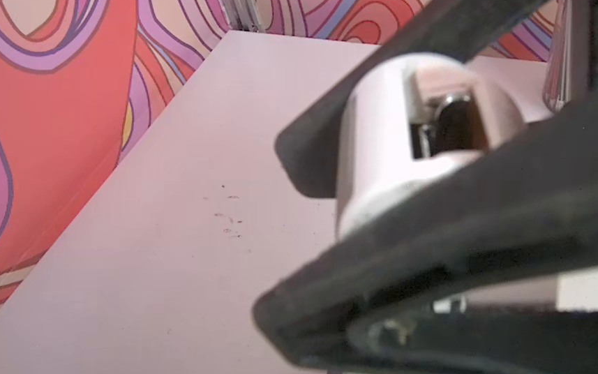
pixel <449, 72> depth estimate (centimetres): 8
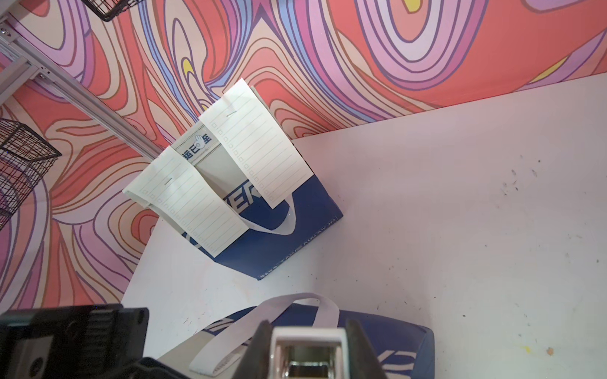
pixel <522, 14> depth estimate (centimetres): 36
